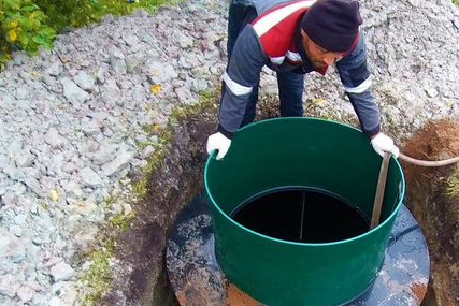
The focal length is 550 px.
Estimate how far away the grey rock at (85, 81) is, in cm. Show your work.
Opposite edges: (75, 73), (95, 89)
Actual size: about 12.8 cm
Size in the image = sqrt((95 - 75)^2 + (89 - 73)^2) = 26 px
Depth = focal length * actual size / size in the image = 550 * 12.8 / 26 = 270.8 cm
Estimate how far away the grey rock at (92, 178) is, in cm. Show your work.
Opposite edges: (80, 178), (101, 178)
Actual size: about 10.2 cm
Size in the image = 101 - 80 = 21 px
Depth = focal length * actual size / size in the image = 550 * 10.2 / 21 = 267.1 cm
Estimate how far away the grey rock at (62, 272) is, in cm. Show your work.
Opposite edges: (53, 280), (73, 268)
Actual size: about 9.4 cm
Size in the image = sqrt((73 - 53)^2 + (280 - 268)^2) = 23 px
Depth = focal length * actual size / size in the image = 550 * 9.4 / 23 = 224.8 cm
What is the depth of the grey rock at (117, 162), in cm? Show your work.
Opposite edges: (103, 175), (132, 152)
Actual size: about 17.8 cm
Size in the image = sqrt((132 - 103)^2 + (175 - 152)^2) = 37 px
Depth = focal length * actual size / size in the image = 550 * 17.8 / 37 = 264.6 cm
